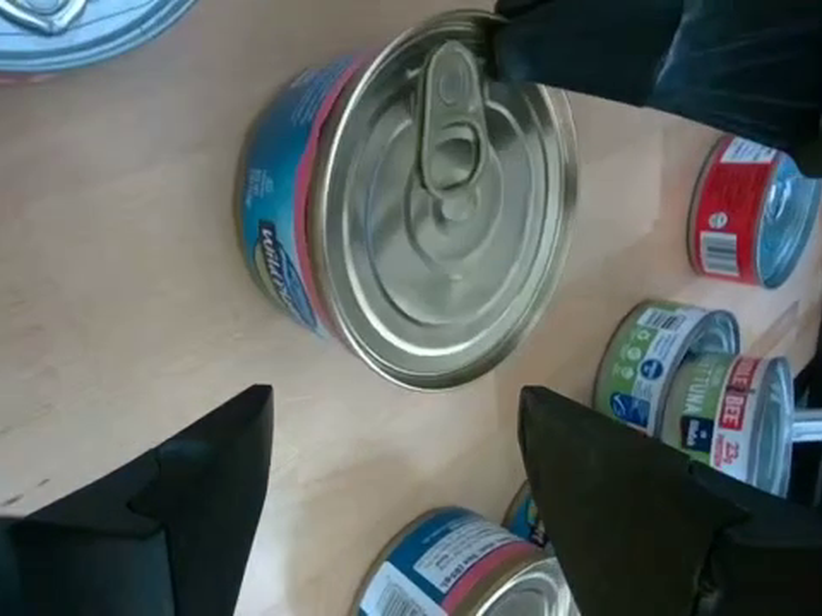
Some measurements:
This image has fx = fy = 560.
What move in the plane normal to the approach direction makes the tool tip face the blue salmon tin at [456, 567] head-on?
a. 0.031 m left, 0.086 m up
b. 0.031 m right, 0.086 m down
c. 0.031 m left, 0.086 m down
d. 0.031 m right, 0.086 m up
-> b.
To reach the red-sided can at [757, 199], how far do I go left or right, up or down, forward or back?
a. 0.196 m right, 0.016 m up, 0.173 m forward
b. 0.196 m left, 0.016 m up, 0.173 m forward
-> a.
